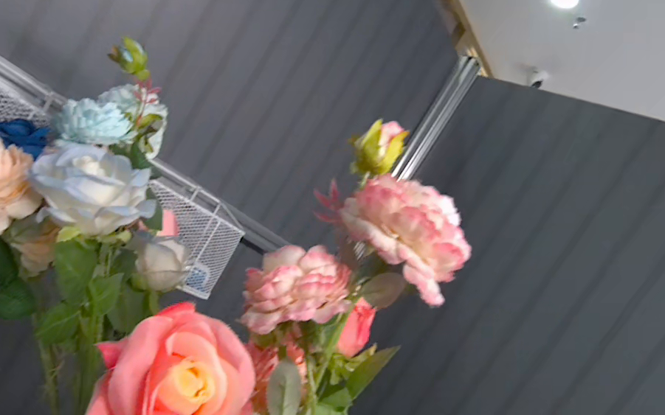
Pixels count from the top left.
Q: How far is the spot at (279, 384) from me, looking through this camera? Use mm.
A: 295 millimetres, roughly.
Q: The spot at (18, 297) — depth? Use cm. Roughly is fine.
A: Around 33 centimetres.
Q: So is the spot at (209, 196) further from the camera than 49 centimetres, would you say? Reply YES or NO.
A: YES.
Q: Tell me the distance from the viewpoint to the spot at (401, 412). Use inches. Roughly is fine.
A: The spot at (401, 412) sits about 35 inches away.
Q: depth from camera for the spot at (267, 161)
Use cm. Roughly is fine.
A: 83 centimetres.
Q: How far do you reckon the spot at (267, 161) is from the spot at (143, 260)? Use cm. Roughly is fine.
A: I'd say 42 centimetres.
